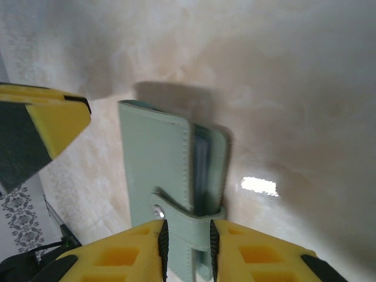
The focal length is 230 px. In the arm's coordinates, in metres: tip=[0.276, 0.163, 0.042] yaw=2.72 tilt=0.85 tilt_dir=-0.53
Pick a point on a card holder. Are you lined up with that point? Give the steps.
Card holder: at (157, 154)
Going straight down, the gripper lands at: (239, 199)
Gap right in the image ≈ -0.041 m
Gap up in the image ≈ 0.017 m
Image right, in the arm's axes = (cos(yaw), sin(yaw)) = (cos(2.72), sin(2.72)) = (-0.912, 0.409)
Image up, in the arm's axes = (-sin(yaw), cos(yaw)) = (-0.409, -0.912)
Move = gap right × image right + gap up × image up = -0.041 × (-0.912, 0.409) + 0.017 × (-0.409, -0.912) = (0.030, -0.032) m
Target = tip + move = (0.276, 0.163) + (0.030, -0.032) = (0.306, 0.131) m
Length of the move = √(0.030² + (-0.032)²) = 0.044 m
Lined up (within 0.02 m)? 0.044 ≥ 0.02, so no
